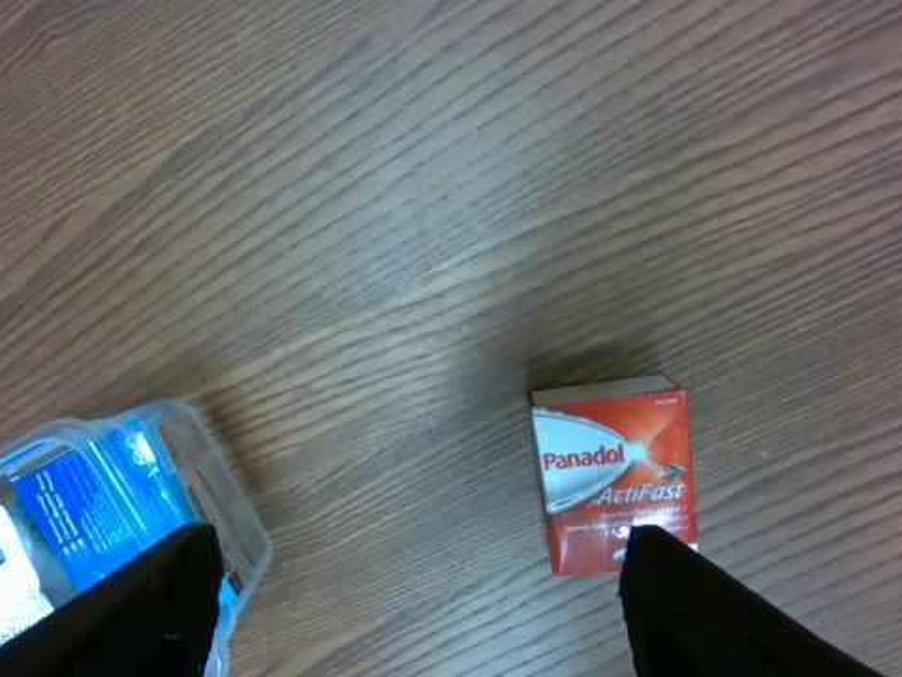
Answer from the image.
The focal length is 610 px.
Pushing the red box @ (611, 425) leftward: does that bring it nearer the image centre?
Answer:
Yes
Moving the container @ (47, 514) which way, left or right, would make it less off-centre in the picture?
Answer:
Right
